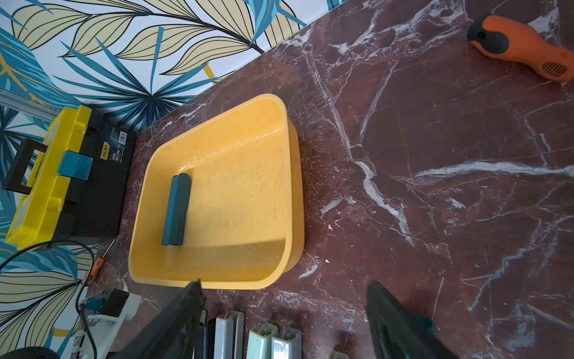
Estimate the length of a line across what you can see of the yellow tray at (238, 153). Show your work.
Actual size ~ 25.1 cm
Edge pixels: (216, 116), (216, 288)
Apparent size = 288 - 116 = 172 px
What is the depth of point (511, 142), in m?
0.202
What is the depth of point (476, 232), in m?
0.198
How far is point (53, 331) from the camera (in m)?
0.564
